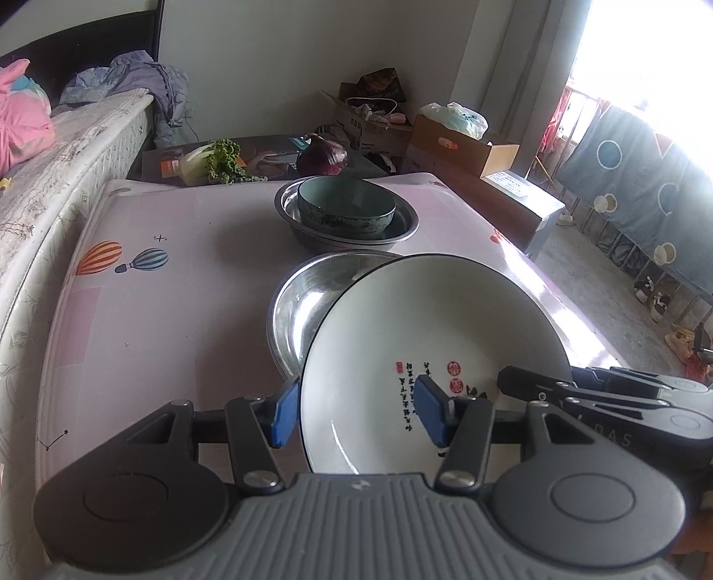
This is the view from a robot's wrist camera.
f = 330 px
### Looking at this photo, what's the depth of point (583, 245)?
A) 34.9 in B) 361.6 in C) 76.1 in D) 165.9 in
C)

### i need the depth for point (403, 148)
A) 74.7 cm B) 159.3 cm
B)

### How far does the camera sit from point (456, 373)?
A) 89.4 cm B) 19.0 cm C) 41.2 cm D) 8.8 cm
B)

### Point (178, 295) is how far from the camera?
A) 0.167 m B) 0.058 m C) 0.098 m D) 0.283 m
D)

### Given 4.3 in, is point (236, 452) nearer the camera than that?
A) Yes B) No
A)

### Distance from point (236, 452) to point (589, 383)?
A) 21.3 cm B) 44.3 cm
A)

